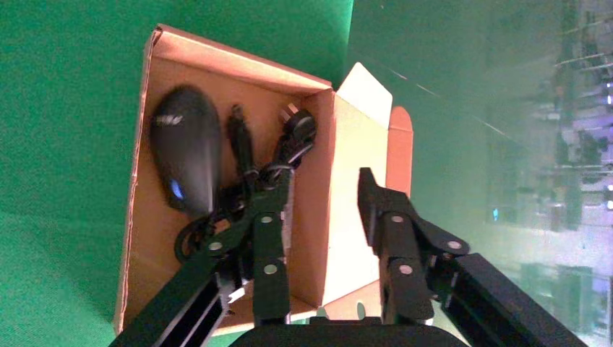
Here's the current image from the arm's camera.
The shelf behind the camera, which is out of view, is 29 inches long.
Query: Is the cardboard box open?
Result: Yes, it's open.
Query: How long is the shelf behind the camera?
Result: The shelf behind the camera is 29 inches long.
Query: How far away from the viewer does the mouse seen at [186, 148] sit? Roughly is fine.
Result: About 25 cm from the camera.
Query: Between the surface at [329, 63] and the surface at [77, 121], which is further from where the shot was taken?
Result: The surface at [329, 63] lies farther out.
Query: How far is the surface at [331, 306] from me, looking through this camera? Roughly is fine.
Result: It's 33 cm away.
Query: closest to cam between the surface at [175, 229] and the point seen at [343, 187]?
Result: Going with the surface at [175, 229].
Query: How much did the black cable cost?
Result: The photo doesn't show what the cable cost, so I can't tell.
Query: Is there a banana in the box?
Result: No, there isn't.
